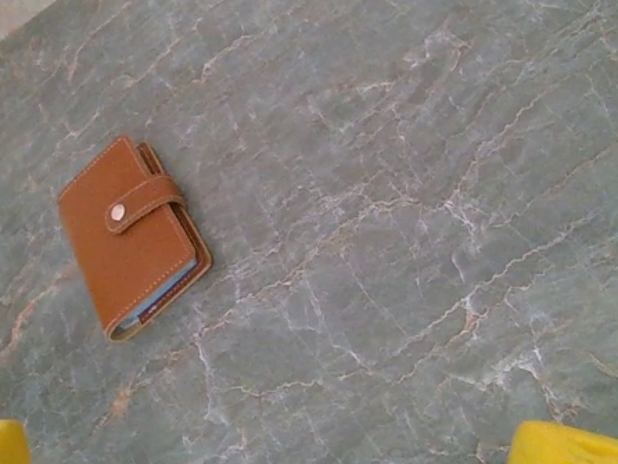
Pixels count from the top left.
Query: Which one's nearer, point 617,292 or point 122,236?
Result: point 617,292
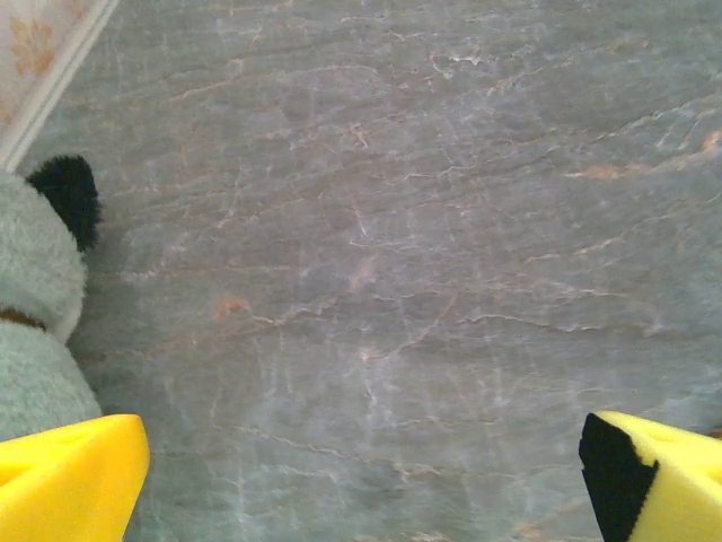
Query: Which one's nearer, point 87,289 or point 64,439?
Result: point 64,439
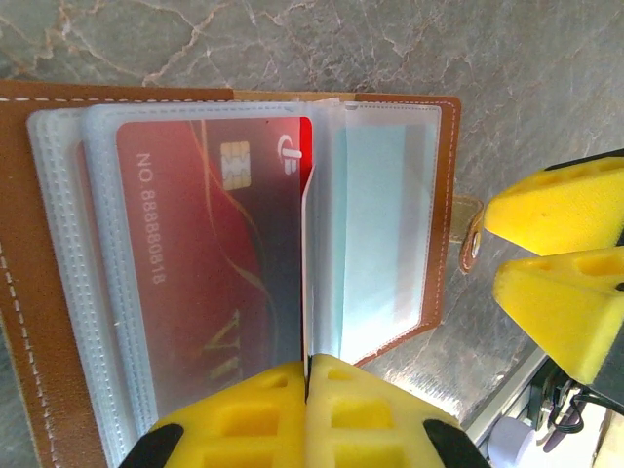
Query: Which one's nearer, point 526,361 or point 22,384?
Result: point 22,384
